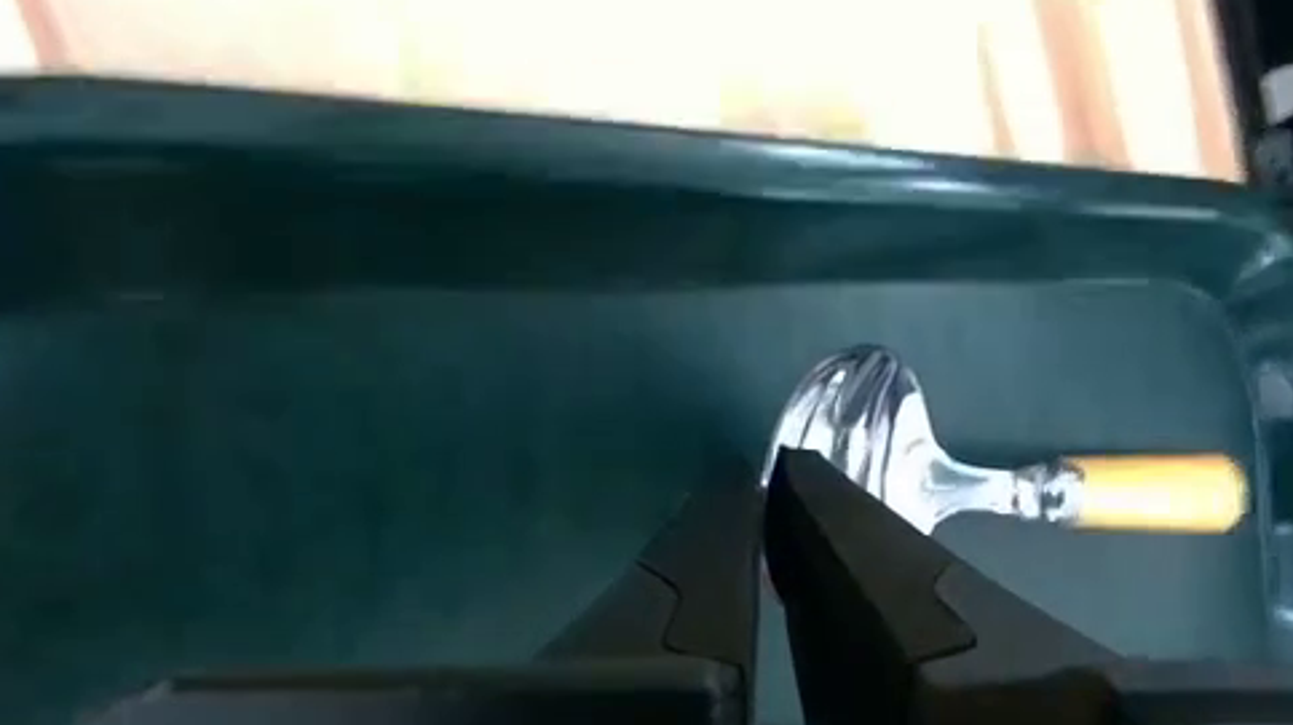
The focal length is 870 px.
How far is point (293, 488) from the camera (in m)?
0.12
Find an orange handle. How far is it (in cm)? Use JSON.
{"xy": [1155, 493], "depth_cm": 20.4}
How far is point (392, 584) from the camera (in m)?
0.12
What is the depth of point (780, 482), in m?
0.10
